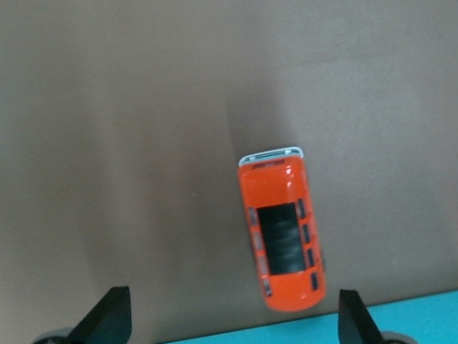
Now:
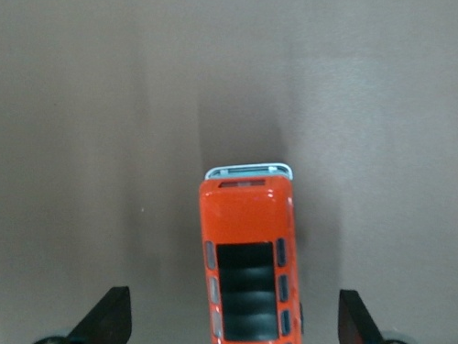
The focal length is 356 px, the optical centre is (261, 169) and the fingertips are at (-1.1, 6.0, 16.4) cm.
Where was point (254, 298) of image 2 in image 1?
[285, 243]
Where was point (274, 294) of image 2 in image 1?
[299, 239]
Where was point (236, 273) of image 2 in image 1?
[271, 227]
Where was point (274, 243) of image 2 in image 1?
[295, 203]
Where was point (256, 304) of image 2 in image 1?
[287, 247]
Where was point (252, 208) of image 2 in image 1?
[277, 181]
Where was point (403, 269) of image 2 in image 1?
[395, 214]
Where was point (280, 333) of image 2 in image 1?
[307, 265]
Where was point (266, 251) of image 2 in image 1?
[290, 209]
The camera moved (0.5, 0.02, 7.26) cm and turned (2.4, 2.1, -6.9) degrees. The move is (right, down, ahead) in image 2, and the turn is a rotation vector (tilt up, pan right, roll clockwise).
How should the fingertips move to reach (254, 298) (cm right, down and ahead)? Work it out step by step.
Same point in image 1: (285, 243)
Lens distortion: small
Corrected for the turn = (285, 243) rotated by (-2.4, -2.1, 6.9) degrees = (262, 260)
Parallax in y = 260 − 298 = -38 px
Pixels from centre = 260 − 169 = 91 px
Depth = (focal length × move down − pixels from centre × move ahead) / parallax = (356 × 0.02 − 91 × 7.26) / (-38) = (7.12 − 660.66) / (-38) = -653.54 / (-38) = 17.2 cm
Right of the camera = (x − centre x) × depth / focal length = (254 − 261) × 17.2 / 356 = -0.3 cm
Down from the camera = (y − centre y) × depth / focal length = (298 − 169) × 17.2 / 356 = 6.2 cm
Offset = (right, down, depth) − fingertips = (-0.3, 6.2, 17.2) − (-1.1, 6.0, 16.4) = (0.8, 0.2, 0.8) cm
Between the fingers? maybe
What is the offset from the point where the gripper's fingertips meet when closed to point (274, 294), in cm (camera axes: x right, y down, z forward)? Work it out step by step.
Same point in image 1: (299, 239)
Lens distortion: small
Corrected for the turn = (299, 239) rotated by (-2.4, -2.1, 6.9) degrees = (277, 258)
Parallax in y = 258 − 294 = -36 px
Pixels from centre = 258 − 169 = 89 px
Depth = (focal length × move down − pixels from centre × move ahead) / parallax = (356 × 0.02 − 89 × 7.26) / (-36) = (7.12 − 646.14) / (-36) = -639.02 / (-36) = 17.8 cm
Right of the camera = (x − centre x) × depth / focal length = (274 − 261) × 17.8 / 356 = 0.7 cm
Down from the camera = (y − centre y) × depth / focal length = (294 − 169) × 17.8 / 356 = 6.2 cm
Offset = (right, down, depth) − fingertips = (0.7, 6.2, 17.8) − (-1.1, 6.0, 16.4) = (1.8, 0.2, 1.4) cm
Between the fingers? maybe
